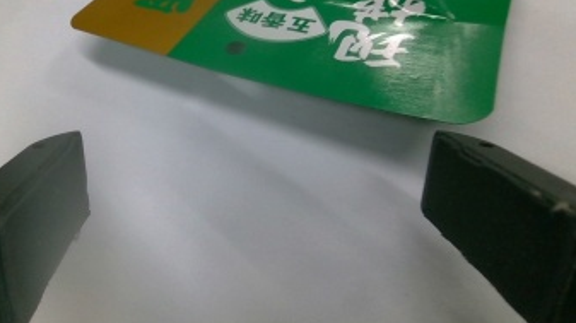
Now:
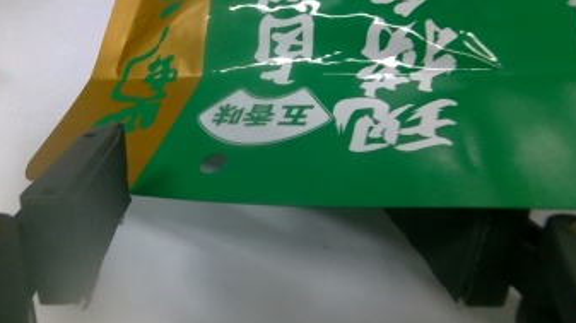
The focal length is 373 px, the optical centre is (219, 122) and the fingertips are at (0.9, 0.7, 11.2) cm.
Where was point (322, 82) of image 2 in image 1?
[326, 5]
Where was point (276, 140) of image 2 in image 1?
[283, 40]
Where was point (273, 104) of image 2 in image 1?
[286, 14]
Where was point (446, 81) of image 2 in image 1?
[414, 21]
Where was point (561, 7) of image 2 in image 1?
out of view
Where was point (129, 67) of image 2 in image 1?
out of view
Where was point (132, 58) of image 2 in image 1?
out of view
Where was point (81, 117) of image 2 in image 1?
out of view
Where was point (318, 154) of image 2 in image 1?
[311, 56]
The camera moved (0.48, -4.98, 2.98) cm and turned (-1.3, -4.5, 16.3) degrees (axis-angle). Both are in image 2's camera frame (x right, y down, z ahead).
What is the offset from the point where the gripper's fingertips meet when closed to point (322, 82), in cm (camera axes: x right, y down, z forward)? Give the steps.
Match in image 1: (326, 5)
Lens distortion: small
Corrected for the turn = (326, 5) rotated by (1.3, 4.5, -16.3) degrees = (319, -37)
Disparity in y = -37 - 82 = -119 px
Pixels from centre = -37 - 122 = -159 px
Depth = (focal length · move down - pixels from centre · move ahead) / disparity = (373 · (-4.98) - (-159) · 2.98) / (-119) = (-1857.54 - (-473.82)) / (-119) = -1383.72 / (-119) = 11.6 cm
Right of the camera = (x - centre x) · depth / focal length = (322 - 219) · 11.6 / 373 = 3.2 cm
Down from the camera = (y - centre y) · depth / focal length = (82 - 122) · 11.6 / 373 = -1.2 cm
Offset = (right, down, depth) - fingertips = (3.2, -1.2, 11.6) - (0.9, 0.7, 11.2) = (2.3, -1.9, 0.4) cm
Is that point where the fingertips would close? maybe
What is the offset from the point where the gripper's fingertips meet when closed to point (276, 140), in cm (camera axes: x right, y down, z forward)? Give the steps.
Match in image 1: (283, 40)
Lens distortion: small
Corrected for the turn = (283, 40) rotated by (1.3, 4.5, -16.3) degrees = (286, 11)
Disparity in y = 11 - 140 = -129 px
Pixels from centre = 11 - 122 = -111 px
Depth = (focal length · move down - pixels from centre · move ahead) / disparity = (373 · (-4.98) - (-111) · 2.98) / (-129) = (-1857.54 - (-330.78)) / (-129) = -1526.76 / (-129) = 11.8 cm
Right of the camera = (x - centre x) · depth / focal length = (276 - 219) · 11.8 / 373 = 1.8 cm
Down from the camera = (y - centre y) · depth / focal length = (140 - 122) · 11.8 / 373 = 0.6 cm
Offset = (right, down, depth) - fingertips = (1.8, 0.6, 11.8) - (0.9, 0.7, 11.2) = (0.9, -0.1, 0.6) cm
Is that point where the fingertips would close? maybe
